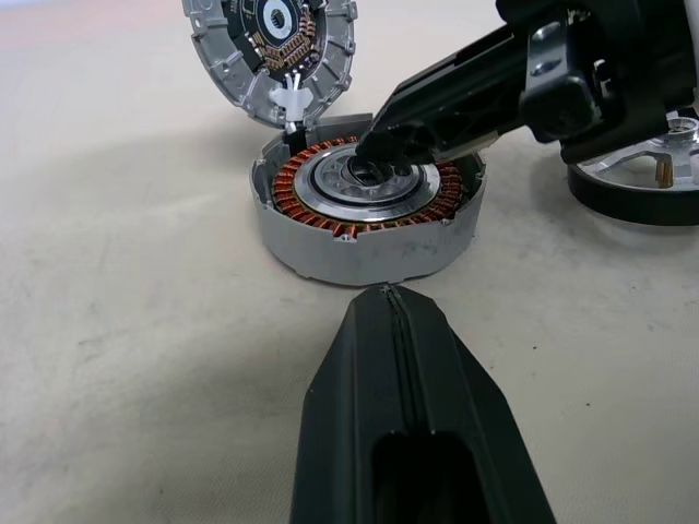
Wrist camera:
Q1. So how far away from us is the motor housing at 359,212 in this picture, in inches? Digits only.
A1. 6.2

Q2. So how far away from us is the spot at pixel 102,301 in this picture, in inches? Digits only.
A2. 6.2

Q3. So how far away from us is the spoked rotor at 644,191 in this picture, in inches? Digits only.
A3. 6.6

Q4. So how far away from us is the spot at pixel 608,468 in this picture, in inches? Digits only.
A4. 4.2

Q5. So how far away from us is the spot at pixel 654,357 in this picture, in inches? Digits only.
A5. 5.2

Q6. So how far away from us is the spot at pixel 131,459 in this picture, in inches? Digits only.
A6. 4.5

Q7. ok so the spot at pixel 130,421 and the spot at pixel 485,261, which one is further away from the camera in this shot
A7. spot at pixel 485,261

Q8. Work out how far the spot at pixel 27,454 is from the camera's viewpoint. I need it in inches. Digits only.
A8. 4.6

